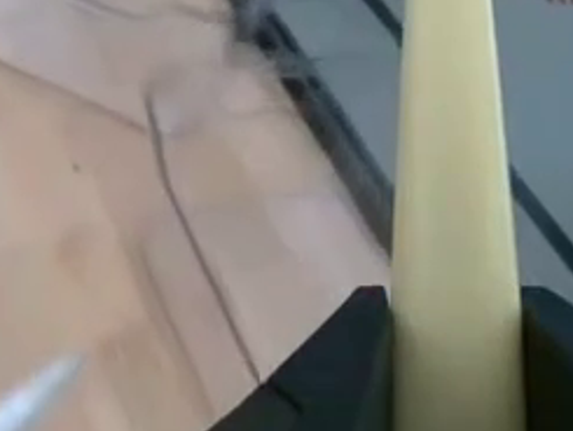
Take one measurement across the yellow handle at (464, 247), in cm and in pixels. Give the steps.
True size ≈ 1.6 cm
Opposite edges: (394, 247), (513, 247)
Size in the image = 513 − 394 = 119 px
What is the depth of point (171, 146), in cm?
48.1
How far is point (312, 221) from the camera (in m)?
0.480
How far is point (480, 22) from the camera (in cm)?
11.7
